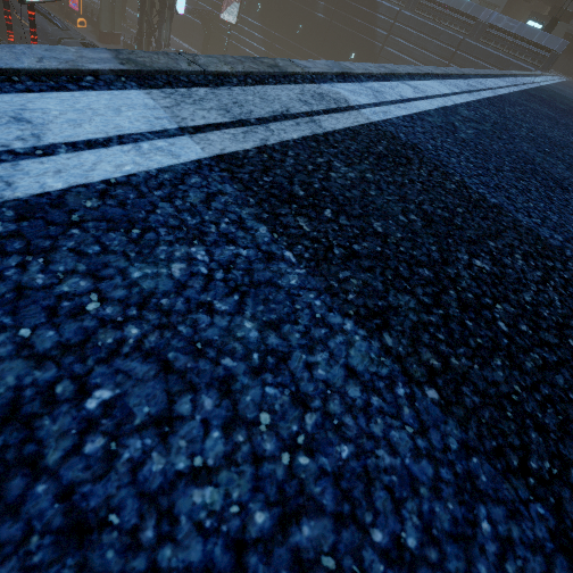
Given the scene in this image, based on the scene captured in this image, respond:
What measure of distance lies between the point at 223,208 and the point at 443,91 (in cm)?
484

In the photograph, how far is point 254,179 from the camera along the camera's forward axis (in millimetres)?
1521

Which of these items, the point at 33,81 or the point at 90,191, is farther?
the point at 33,81

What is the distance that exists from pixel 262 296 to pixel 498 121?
4878 mm

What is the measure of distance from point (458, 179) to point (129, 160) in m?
2.07

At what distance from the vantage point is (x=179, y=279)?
1.00 meters

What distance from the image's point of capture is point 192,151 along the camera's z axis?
1507 millimetres

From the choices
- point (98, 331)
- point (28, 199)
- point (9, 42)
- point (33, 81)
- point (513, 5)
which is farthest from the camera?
point (513, 5)

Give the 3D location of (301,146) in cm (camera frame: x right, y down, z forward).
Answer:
(8, -77, 194)

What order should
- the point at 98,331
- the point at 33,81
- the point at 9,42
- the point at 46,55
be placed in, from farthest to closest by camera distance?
the point at 9,42 > the point at 46,55 > the point at 33,81 > the point at 98,331

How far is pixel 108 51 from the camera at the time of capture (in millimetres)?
1917

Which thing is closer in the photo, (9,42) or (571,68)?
(9,42)

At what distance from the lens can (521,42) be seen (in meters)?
27.3

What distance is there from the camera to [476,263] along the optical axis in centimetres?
167

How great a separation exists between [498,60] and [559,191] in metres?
33.3

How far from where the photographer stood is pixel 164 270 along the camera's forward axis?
3.28 ft

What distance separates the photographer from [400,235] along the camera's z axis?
161cm

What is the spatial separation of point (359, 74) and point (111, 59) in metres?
2.88

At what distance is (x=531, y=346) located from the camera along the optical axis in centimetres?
136

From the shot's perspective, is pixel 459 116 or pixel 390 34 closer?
pixel 459 116

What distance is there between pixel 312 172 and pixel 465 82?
20.7 feet

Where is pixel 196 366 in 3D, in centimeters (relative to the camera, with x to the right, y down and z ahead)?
(-21, 18, 84)

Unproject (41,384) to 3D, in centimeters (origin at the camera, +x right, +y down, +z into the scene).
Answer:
(-48, 19, 69)
